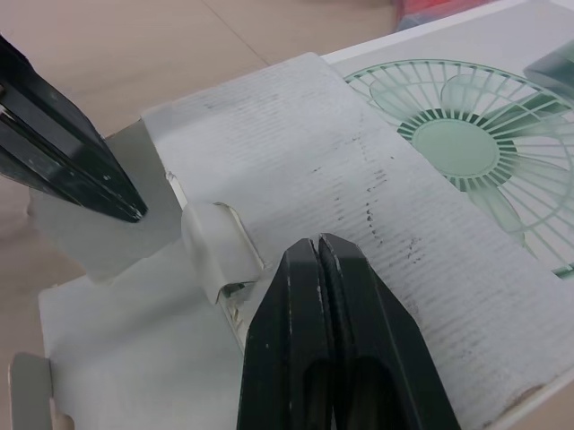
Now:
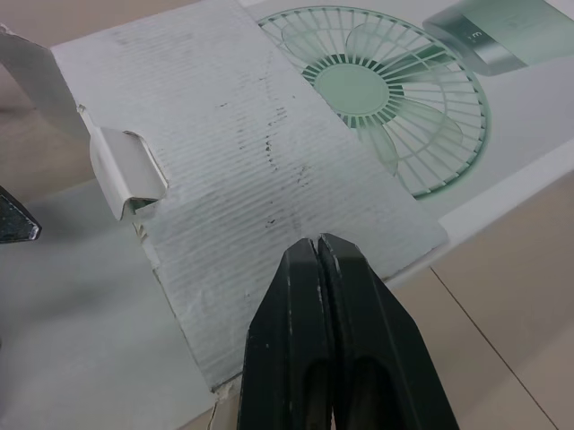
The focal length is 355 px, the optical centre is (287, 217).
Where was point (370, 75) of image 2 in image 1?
[474, 131]
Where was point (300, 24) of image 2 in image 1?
[389, 80]
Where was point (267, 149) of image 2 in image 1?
[369, 218]
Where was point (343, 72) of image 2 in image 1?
[442, 128]
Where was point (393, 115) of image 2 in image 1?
[508, 175]
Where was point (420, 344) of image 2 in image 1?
on the gripper
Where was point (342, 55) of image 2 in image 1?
[438, 110]
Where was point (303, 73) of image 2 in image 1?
[399, 132]
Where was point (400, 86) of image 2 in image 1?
[511, 141]
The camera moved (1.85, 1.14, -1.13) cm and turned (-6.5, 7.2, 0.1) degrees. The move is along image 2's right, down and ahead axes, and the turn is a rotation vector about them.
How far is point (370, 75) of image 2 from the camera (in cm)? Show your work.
In image 1: (474, 131)
Lens distortion: small
Corrected for the turn = (474, 131) rotated by (6.5, -7.2, -0.1) degrees = (425, 93)
Disparity in x = 425 − 370 = 55 px
Pixels from centre = 425 − 287 = 138 px
Depth = (focal length × move right − pixels from centre × move ahead) ÷ disparity = (355 × 1.85 − 138 × (-1.13)) ÷ 55 = (656.75 − (-155.94)) ÷ 55 = 812.69 ÷ 55 = 14.8 cm
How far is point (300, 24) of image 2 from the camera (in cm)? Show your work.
In image 1: (389, 80)
Lens distortion: small
Corrected for the turn = (389, 80) rotated by (6.5, -7.2, -0.1) degrees = (346, 36)
Disparity in x = 346 − 300 = 46 px
Pixels from centre = 346 − 287 = 59 px
Depth = (focal length × move right − pixels from centre × move ahead) ÷ disparity = (355 × 1.85 − 59 × (-1.13)) ÷ 46 = (656.75 − (-66.67)) ÷ 46 = 723.42 ÷ 46 = 15.7 cm
